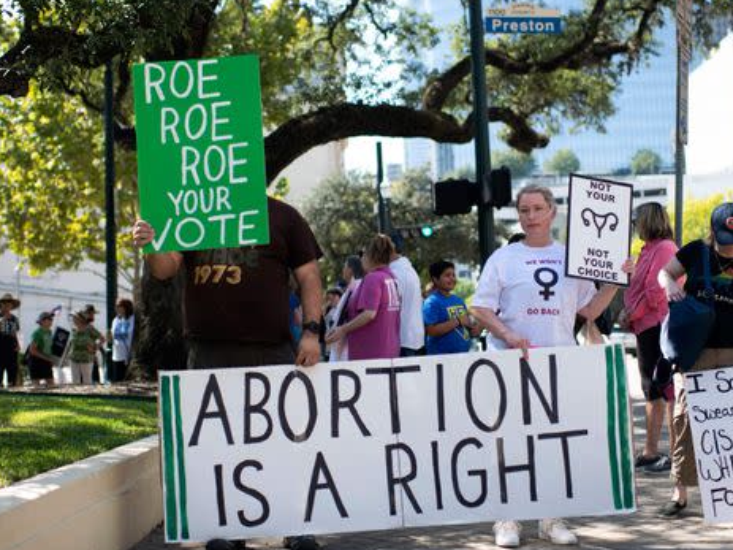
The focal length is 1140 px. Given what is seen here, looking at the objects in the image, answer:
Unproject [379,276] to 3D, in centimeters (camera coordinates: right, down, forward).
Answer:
(10, 1, 855)

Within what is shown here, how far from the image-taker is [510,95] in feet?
73.8

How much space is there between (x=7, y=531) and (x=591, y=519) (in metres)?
3.59

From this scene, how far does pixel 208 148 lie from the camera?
6133 mm

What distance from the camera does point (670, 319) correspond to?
20.7 ft

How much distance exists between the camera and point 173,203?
19.8 feet

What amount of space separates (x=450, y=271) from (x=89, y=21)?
3867 mm

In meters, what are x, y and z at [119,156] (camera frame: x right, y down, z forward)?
(-6.66, -3.21, 30.76)

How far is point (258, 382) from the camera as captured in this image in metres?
5.88

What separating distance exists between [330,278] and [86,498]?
46.7m

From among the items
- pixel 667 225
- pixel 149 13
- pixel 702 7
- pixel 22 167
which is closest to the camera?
pixel 667 225

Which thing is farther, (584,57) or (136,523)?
(584,57)

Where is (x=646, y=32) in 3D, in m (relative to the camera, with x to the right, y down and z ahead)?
(5.11, -4.42, 20.63)

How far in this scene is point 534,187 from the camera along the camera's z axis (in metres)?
6.21

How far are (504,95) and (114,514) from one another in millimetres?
17809

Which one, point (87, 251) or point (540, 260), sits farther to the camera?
point (87, 251)

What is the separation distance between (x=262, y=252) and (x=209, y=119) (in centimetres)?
77

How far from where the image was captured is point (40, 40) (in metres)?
10.5

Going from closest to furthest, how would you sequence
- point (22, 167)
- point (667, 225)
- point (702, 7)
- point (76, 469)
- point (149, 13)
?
1. point (76, 469)
2. point (667, 225)
3. point (149, 13)
4. point (702, 7)
5. point (22, 167)

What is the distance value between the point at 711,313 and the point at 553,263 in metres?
0.92

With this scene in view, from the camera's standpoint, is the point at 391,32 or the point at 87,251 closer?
the point at 391,32

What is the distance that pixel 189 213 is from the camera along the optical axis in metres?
6.01

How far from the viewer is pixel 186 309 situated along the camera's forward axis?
626 centimetres
